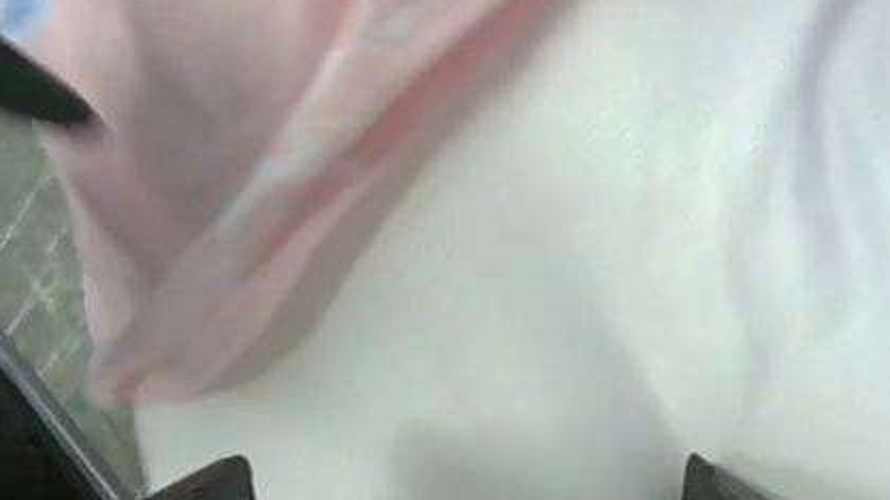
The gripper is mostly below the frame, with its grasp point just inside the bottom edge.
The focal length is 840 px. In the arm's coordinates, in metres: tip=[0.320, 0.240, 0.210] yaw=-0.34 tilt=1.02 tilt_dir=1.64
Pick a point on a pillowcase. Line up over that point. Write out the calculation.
Pillowcase: at (263, 60)
Where the gripper would land: (515, 472)
Error right in the picture ≈ -0.067 m
Error up in the picture ≈ 0.094 m
Picture right, in the arm's axes = (cos(yaw), sin(yaw)) = (cos(-0.34), sin(-0.34)) = (0.943, -0.333)
Picture up, in the arm's axes = (-sin(yaw), cos(yaw)) = (0.333, 0.943)
Move = error right · picture right + error up · picture up = -0.067 · (0.943, -0.333) + 0.094 · (0.333, 0.943) = (-0.032, 0.111) m
Goal = tip + move = (0.320, 0.240) + (-0.032, 0.111) = (0.288, 0.351) m
Length of the move = √((-0.032)² + 0.111²) = 0.116 m
Lined up to begin with (within 0.02 m)? 0.116 ≥ 0.02, so no
